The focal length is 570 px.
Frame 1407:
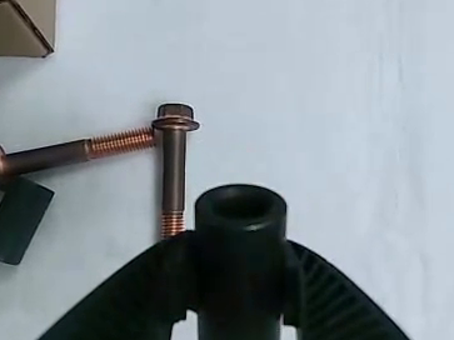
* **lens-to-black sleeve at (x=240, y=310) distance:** 0.12 m
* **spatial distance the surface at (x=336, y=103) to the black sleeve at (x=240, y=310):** 0.14 m
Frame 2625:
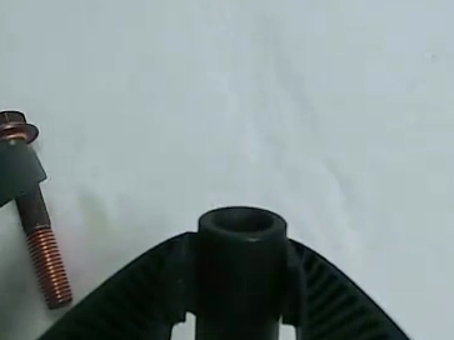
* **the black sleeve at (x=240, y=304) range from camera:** 0.12 m
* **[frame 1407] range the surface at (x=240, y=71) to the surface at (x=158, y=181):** 0.06 m
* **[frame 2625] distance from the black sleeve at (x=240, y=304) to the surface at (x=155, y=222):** 0.08 m
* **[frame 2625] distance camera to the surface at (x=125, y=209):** 0.20 m
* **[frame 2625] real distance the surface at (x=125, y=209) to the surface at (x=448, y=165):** 0.11 m
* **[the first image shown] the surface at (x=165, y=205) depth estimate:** 0.23 m
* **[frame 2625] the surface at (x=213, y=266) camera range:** 0.12 m
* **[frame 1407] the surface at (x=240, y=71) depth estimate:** 0.25 m
